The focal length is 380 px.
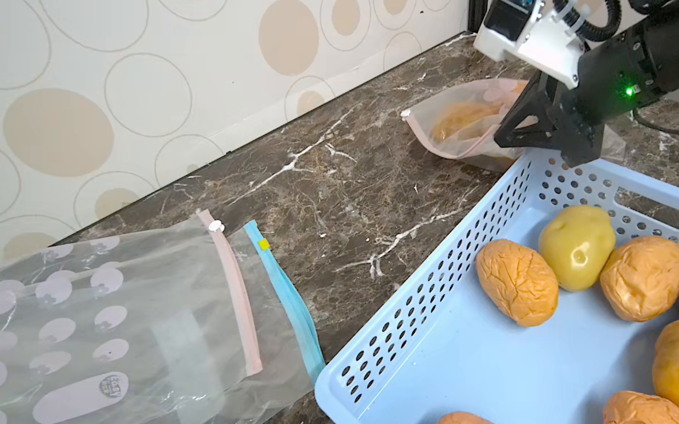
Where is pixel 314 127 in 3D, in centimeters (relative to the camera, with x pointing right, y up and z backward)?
(-3.5, 12.6, -65.3)

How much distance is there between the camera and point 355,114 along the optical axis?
657 millimetres

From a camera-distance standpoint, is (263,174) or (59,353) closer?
(59,353)

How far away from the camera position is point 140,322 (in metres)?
0.384

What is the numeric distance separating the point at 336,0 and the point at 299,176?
0.308 metres

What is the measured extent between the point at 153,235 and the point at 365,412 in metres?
0.311

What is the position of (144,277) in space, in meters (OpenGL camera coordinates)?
(-0.192, -0.065, -0.424)

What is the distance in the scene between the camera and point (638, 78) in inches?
10.36

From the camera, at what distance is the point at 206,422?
0.330m

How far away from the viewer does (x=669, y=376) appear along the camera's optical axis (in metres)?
0.237

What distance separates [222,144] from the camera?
67.7 cm

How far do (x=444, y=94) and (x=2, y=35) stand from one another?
0.512 meters

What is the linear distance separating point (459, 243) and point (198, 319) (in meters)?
0.258

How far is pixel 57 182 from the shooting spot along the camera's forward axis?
22.69 inches

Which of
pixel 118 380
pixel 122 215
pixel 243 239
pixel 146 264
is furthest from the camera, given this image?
pixel 122 215

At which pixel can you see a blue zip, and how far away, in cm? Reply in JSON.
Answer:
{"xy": [287, 299], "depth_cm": 41.6}

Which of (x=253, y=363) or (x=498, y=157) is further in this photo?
(x=498, y=157)

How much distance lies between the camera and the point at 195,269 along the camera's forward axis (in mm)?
436
